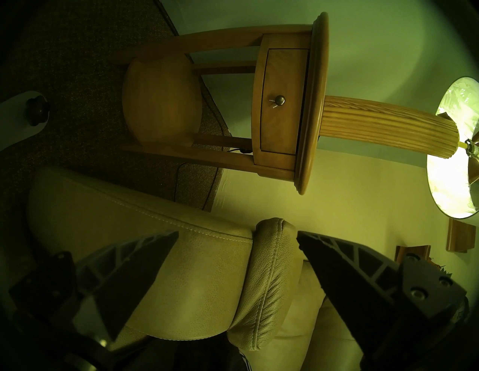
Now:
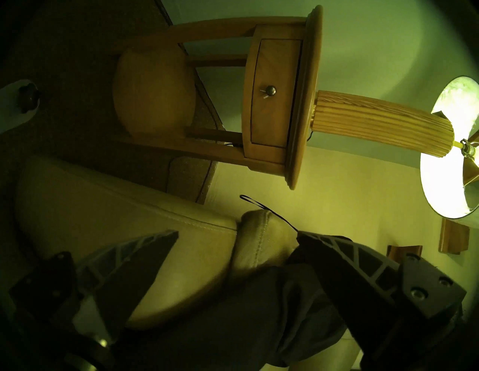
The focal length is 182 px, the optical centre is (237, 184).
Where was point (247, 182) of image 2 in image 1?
[254, 186]
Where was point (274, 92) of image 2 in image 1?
[283, 102]
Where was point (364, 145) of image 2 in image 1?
[370, 146]
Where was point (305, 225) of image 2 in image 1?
[313, 227]
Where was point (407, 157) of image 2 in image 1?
[413, 157]
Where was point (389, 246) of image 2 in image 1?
[398, 247]
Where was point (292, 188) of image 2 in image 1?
[301, 193]
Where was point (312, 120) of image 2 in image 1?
[320, 127]
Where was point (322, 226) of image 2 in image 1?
[330, 229]
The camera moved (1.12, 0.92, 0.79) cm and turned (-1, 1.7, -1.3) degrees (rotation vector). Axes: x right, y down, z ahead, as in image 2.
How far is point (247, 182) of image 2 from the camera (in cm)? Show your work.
In image 1: (254, 186)
Lens distortion: small
Corrected for the turn = (254, 186) rotated by (1, -1.7, 1.3) degrees = (249, 183)
Parallax in x = 249 - 247 = 2 px, too small to triangulate
Depth ≈ 138.7 cm
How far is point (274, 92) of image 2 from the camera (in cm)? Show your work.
In image 1: (283, 102)
Lens distortion: small
Corrected for the turn = (283, 102) rotated by (1, -1.7, 1.3) degrees = (280, 100)
Parallax in y = 100 - 92 = 8 px, too small to triangulate
Depth ≈ 30.7 cm
